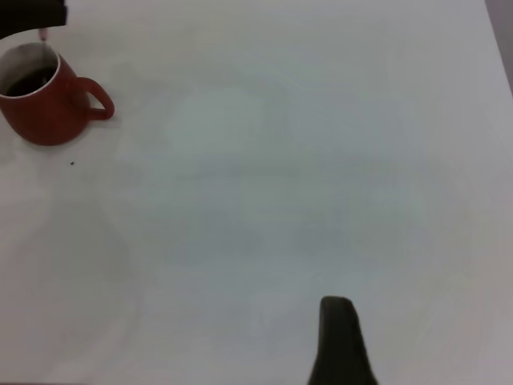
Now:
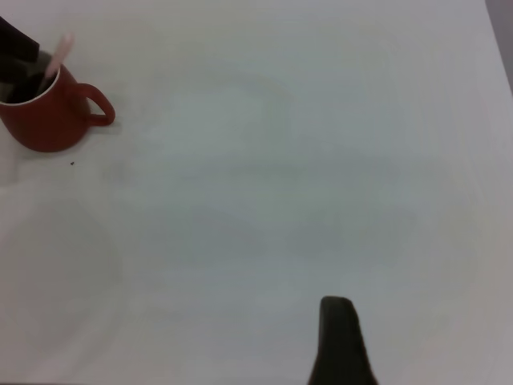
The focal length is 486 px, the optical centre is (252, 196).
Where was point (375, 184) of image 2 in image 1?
[375, 182]
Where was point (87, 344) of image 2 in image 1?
[85, 339]
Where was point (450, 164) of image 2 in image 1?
[450, 163]
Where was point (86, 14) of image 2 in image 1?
[87, 8]
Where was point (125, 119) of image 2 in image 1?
[124, 114]
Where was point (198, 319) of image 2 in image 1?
[196, 315]
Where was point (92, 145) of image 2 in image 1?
[92, 139]
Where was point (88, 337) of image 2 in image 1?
[86, 331]
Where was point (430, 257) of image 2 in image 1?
[429, 256]
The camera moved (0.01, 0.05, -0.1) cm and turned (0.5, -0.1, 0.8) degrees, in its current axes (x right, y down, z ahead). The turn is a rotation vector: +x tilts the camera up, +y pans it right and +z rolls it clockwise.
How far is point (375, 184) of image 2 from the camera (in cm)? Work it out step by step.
Match in image 1: (375, 182)
Lens distortion: small
Corrected for the turn = (375, 182) rotated by (-0.5, 0.1, -0.8) degrees = (376, 185)
Parallax in x = 376 - 375 = 1 px, too small to triangulate
Depth by eye ≈ 39.9 cm
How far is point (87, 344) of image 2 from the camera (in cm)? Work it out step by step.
Match in image 1: (85, 339)
Lens distortion: small
Corrected for the turn = (85, 339) rotated by (-0.5, 0.1, -0.8) degrees = (88, 346)
Parallax in y = 346 - 344 = 2 px, too small to triangulate
Depth by eye ≈ 34.7 cm
